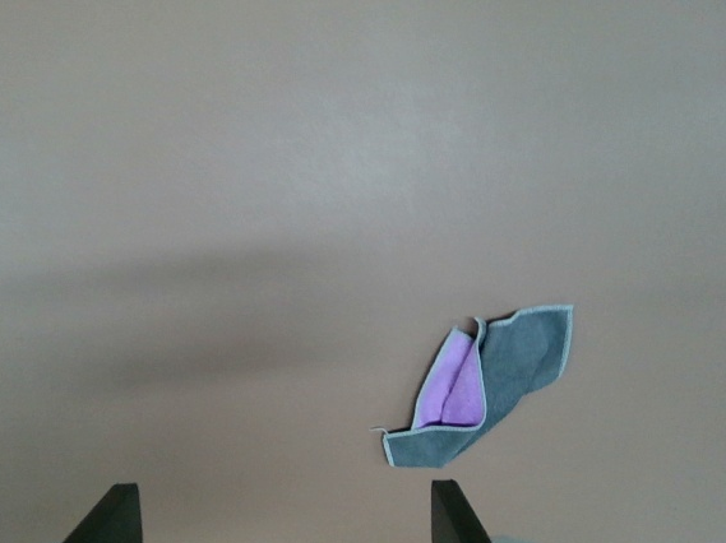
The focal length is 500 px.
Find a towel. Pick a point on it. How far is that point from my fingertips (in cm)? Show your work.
Where the fingertips would meet: at (288, 487), depth ≈ 16.4 cm
Towel: at (491, 380), depth ≈ 56.8 cm
Forward = object depth − fingertip depth = 56.8 − 16.4 = 40.4 cm
Right of the fingertips ≈ 20.8 cm
Down from the fingertips ≈ 2.4 cm
Straight-line distance = √(forward² + right² + down²) = √(40.4² + 20.8² + 2.4²) = 45.5 cm
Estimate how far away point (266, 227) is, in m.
0.537
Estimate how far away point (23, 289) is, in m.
0.534
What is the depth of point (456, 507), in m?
0.128
